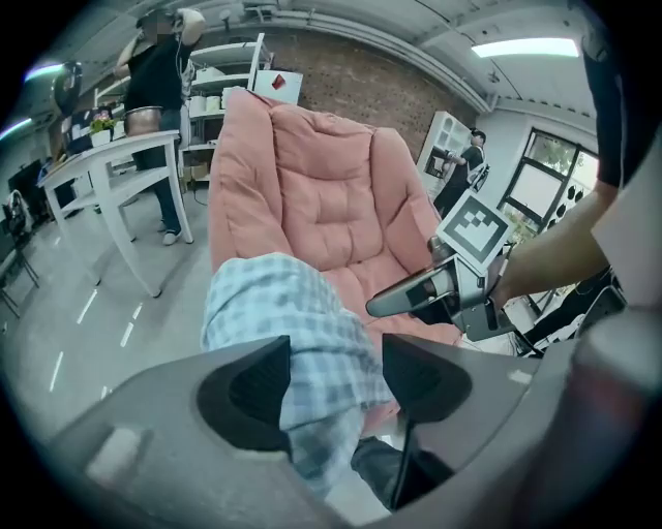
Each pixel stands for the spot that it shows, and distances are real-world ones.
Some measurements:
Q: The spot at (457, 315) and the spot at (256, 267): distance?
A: 9.1 inches
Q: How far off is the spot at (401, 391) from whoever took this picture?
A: 2.6 inches
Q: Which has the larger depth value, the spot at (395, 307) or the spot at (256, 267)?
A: the spot at (395, 307)
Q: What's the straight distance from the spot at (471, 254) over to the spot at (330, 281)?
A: 13.7 inches
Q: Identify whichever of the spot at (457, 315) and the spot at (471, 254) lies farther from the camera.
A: the spot at (457, 315)
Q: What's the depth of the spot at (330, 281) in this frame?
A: 17.0 inches
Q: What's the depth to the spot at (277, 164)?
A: 14.7 inches
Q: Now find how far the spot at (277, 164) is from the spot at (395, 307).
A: 17.2 inches
